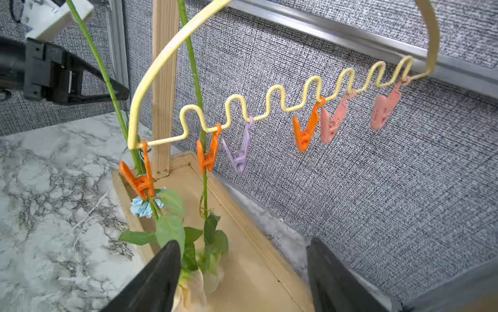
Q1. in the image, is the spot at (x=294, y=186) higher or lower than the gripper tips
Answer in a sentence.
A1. In the image, the spot at (x=294, y=186) appears higher than the gripper tips.

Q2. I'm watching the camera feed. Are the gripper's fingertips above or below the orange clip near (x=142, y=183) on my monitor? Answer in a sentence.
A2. The gripper's fingertips appear below the orange clip near (x=142, y=183) in the image.

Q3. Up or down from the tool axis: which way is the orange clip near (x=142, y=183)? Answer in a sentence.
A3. To aim directly at the orange clip near (x=142, y=183), the end effector must shift, in its own frame, down.

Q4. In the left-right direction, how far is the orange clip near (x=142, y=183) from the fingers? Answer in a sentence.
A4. The left/right displacement of the orange clip near (x=142, y=183) relative to the tool tip is 12.0 cm left.

